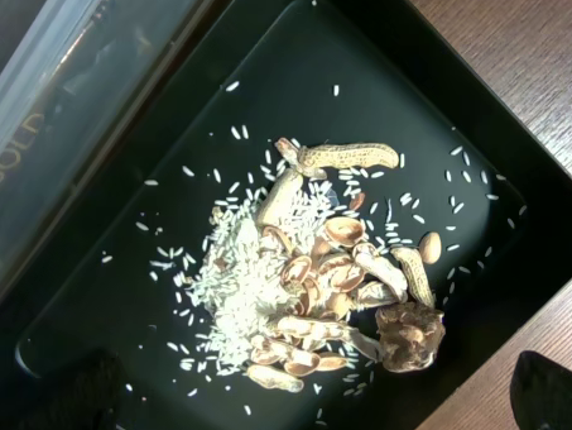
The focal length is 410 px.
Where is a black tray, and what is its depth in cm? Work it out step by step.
Position in the image: (286, 44)
Opposite edges: (111, 159), (430, 411)
Apparent size = √((430 - 111)² + (411 - 159)²) = 407 px
Real size ≈ 19.5 cm
Depth = focal length · real size / apparent size = 410 · 19.5 / 407 = 19.6 cm
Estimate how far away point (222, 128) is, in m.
0.202
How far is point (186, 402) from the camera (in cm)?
23.6
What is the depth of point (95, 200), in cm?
18.9
